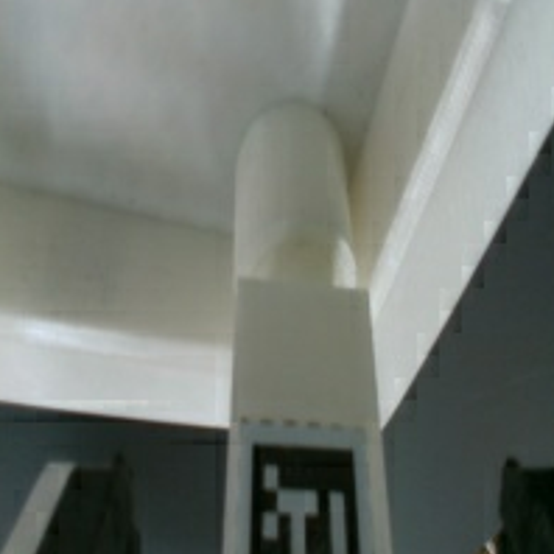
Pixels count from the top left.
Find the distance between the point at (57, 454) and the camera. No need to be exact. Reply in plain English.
About 21 cm.
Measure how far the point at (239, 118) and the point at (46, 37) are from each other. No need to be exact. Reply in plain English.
Approximately 5 cm.
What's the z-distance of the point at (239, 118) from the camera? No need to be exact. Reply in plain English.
12 cm or so.
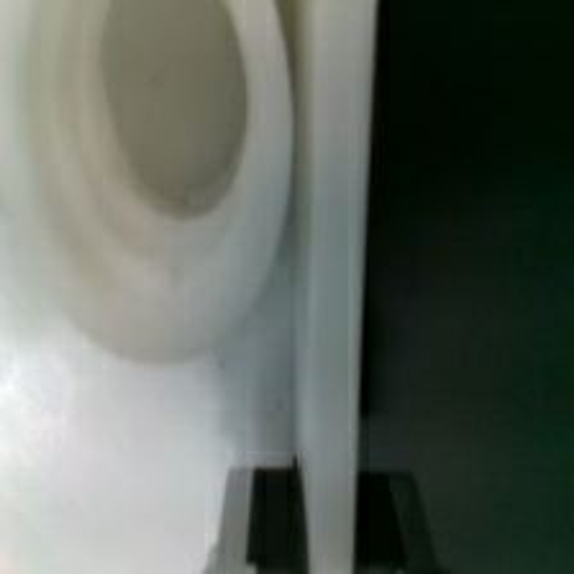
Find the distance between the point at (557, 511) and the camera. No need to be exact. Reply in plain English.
About 13 cm.
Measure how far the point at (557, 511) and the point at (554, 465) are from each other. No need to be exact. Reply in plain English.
Approximately 1 cm.
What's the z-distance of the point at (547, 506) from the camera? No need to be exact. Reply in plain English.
13 cm or so.
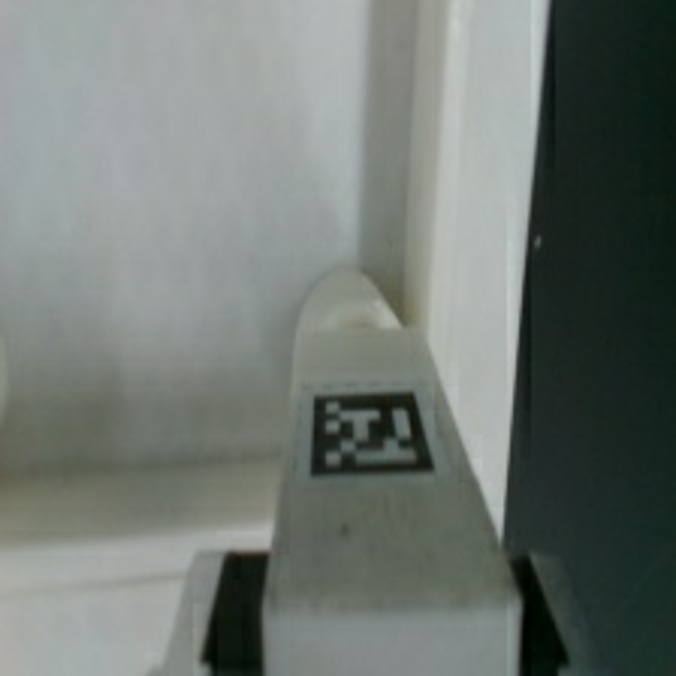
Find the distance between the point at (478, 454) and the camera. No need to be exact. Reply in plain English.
About 14 cm.
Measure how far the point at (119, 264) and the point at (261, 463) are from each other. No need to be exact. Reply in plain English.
Approximately 5 cm.
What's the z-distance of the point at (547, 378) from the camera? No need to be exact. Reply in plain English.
17 cm or so.
